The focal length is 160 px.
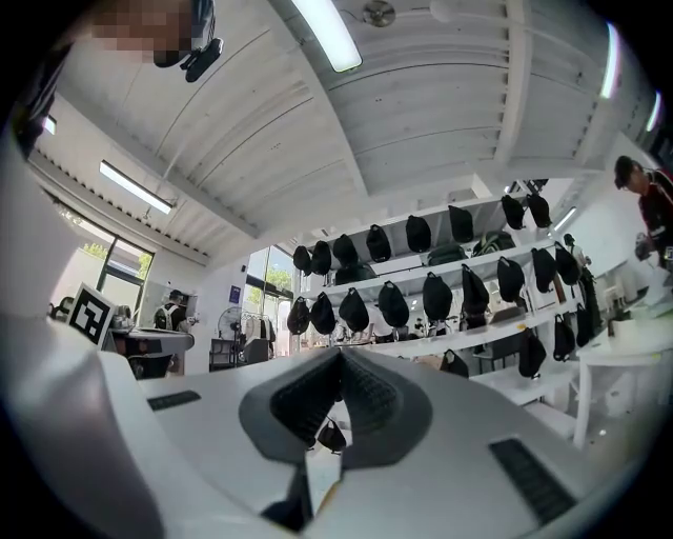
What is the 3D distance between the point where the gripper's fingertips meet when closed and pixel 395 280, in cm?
85.2

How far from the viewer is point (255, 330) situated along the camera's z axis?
3781 millimetres

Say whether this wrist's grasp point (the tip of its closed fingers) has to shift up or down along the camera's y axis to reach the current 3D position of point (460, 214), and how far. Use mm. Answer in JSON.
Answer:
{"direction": "up", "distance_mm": 390}

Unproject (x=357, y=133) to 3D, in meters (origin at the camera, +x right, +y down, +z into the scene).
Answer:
(0.176, -1.350, 1.271)

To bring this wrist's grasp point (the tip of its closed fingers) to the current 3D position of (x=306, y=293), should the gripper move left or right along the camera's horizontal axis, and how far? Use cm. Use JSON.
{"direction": "left", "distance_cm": 22.1}

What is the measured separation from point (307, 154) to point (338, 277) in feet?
4.430

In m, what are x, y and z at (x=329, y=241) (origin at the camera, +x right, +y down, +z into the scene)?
(-0.070, -0.218, 1.182)

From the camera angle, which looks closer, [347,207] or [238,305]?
[347,207]

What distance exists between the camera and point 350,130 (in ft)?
4.068

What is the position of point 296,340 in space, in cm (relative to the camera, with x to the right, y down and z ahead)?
(-29.0, 47.2, 100.3)

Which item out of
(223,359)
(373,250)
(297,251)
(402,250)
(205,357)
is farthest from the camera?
(223,359)

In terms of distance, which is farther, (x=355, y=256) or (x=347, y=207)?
(x=347, y=207)

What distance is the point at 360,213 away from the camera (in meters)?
1.932

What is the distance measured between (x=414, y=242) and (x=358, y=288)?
1.458ft

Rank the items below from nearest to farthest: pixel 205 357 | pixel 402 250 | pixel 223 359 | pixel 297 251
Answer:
pixel 297 251, pixel 402 250, pixel 205 357, pixel 223 359

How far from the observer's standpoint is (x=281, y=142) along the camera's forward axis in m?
1.291

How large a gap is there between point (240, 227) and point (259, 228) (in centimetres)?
36.5

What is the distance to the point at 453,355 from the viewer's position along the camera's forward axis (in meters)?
0.618

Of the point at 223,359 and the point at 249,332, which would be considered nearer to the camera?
the point at 223,359

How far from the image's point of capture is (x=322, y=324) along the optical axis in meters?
0.928

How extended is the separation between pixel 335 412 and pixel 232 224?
8.211 ft

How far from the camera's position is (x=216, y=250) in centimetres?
289.8

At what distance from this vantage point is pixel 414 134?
1246mm

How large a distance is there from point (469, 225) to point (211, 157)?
2410mm

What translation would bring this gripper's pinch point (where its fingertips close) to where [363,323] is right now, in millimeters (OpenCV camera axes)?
(145, 248, 763)

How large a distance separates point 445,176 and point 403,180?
51.6 cm

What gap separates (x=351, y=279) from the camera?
3.770 feet
